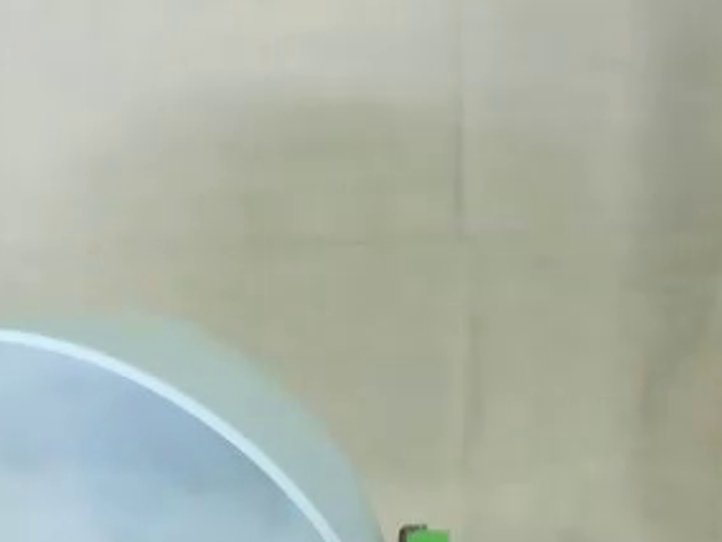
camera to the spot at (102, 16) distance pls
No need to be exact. 24cm
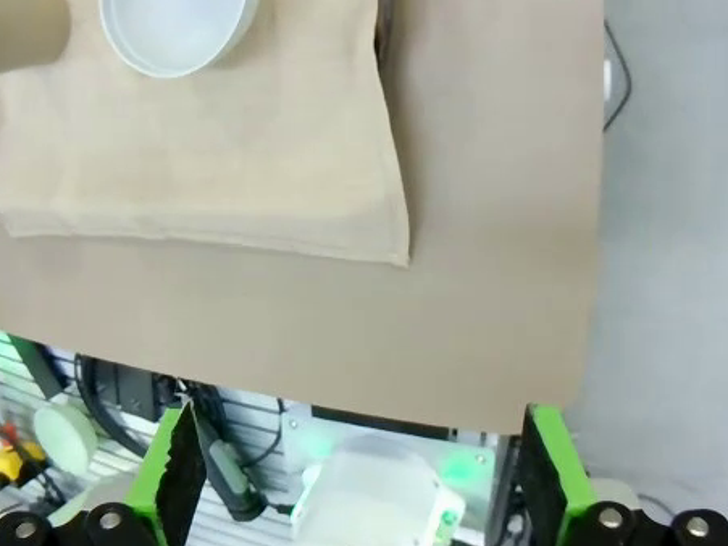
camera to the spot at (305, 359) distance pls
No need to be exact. 44cm
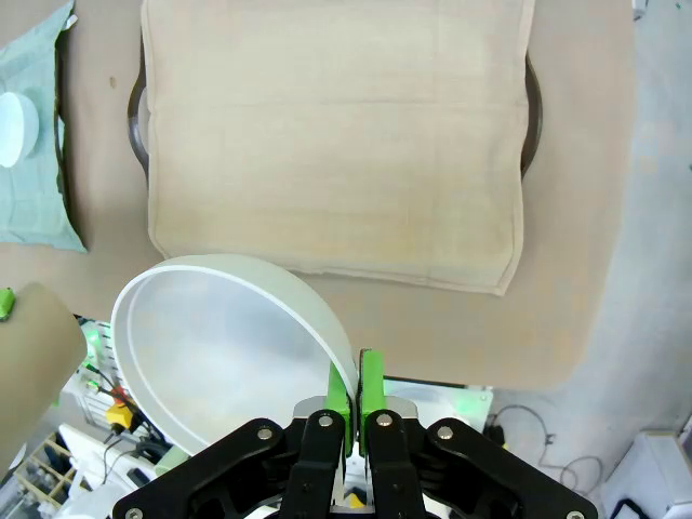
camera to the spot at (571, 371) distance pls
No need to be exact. 41cm
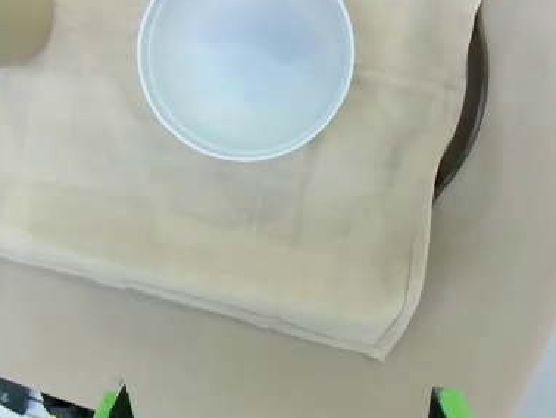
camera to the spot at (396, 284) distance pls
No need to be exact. 33cm
